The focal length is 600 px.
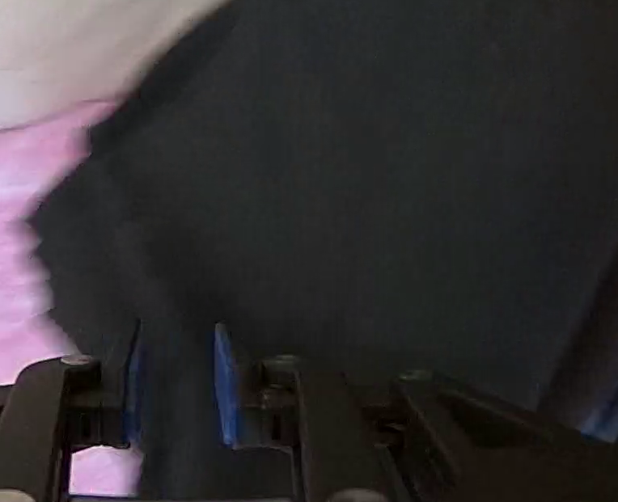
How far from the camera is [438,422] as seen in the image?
0.084 metres

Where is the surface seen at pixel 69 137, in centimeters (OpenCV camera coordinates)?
(-22.3, -10.6, 53.0)

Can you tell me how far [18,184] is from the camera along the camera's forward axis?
55.0 centimetres

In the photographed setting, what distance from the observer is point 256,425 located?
0.105m

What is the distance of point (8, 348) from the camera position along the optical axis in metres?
0.467

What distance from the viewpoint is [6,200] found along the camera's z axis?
0.561m

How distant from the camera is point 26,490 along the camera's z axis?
61mm

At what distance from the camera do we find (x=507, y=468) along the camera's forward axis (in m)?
0.072

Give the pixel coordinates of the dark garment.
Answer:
(395, 157)

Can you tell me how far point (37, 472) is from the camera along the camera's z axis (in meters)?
0.064
